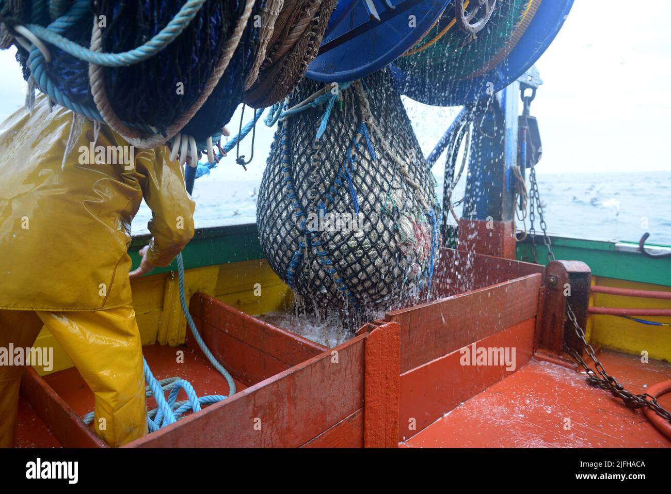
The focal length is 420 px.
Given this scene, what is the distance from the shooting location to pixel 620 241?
280cm

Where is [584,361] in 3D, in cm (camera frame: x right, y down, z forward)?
(146, 67, 248)

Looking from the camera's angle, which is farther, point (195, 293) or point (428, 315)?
point (195, 293)

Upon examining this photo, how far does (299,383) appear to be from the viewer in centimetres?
121

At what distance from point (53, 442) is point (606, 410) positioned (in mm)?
2394

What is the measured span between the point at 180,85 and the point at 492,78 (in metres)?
2.19

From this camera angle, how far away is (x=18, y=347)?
144 centimetres

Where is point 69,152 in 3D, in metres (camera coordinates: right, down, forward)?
(-0.77, -0.28, 1.22)

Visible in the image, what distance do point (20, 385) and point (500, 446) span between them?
6.52 feet

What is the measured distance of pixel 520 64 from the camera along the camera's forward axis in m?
2.43

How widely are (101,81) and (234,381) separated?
151 cm

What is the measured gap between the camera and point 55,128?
4.20 ft

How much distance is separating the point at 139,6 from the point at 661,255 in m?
2.97

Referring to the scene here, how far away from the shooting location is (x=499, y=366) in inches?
88.4

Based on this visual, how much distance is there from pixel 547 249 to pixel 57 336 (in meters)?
3.02

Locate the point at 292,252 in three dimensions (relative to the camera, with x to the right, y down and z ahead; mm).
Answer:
(-196, 26, 1938)

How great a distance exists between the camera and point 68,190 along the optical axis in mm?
1234

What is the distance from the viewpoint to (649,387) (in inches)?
88.0

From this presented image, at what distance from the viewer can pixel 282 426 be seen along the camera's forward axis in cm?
118
